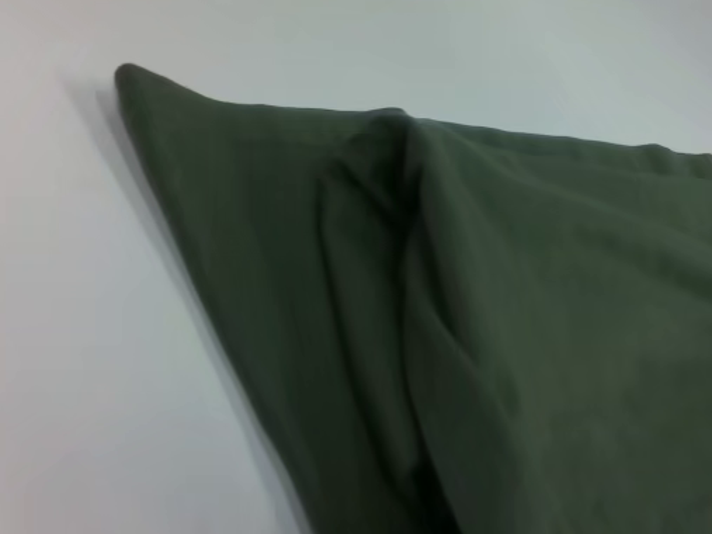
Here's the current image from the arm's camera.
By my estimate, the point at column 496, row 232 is 35.1 centimetres from the camera.
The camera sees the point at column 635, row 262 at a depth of 40.5 centimetres.
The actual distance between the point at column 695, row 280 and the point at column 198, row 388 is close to 29.0 centimetres.
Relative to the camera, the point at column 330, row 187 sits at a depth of 30.8 centimetres.
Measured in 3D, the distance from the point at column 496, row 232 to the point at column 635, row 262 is 9.2 centimetres.
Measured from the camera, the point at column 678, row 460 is 32.4 centimetres away.
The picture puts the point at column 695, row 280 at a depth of 42.7 centimetres.
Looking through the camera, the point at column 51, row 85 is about 27.5 centimetres away.
